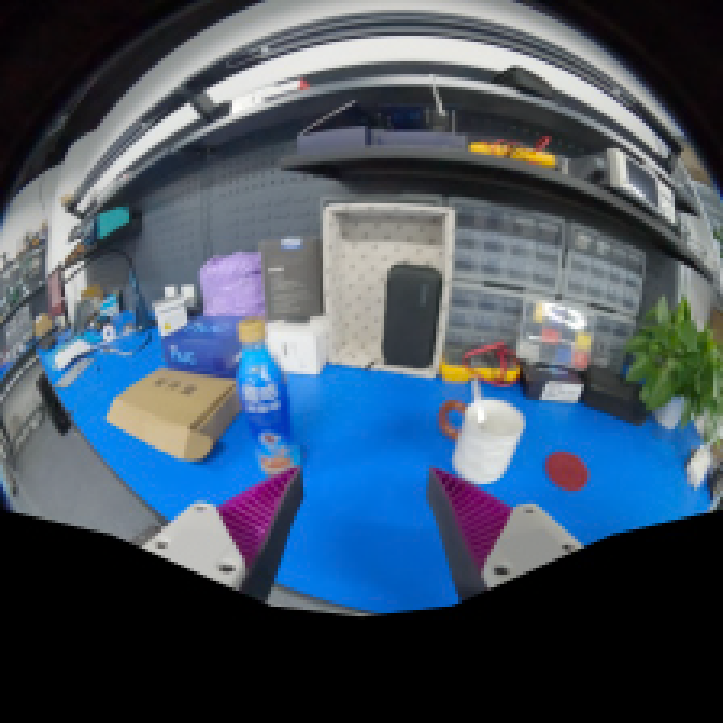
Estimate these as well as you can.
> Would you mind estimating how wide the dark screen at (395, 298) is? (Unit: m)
About 0.104 m
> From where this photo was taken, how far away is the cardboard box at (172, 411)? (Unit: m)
About 0.369 m
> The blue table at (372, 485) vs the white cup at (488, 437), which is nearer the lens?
The white cup
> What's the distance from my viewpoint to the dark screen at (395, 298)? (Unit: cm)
About 54.4 cm
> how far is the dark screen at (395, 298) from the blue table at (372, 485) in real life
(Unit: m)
About 0.351 m
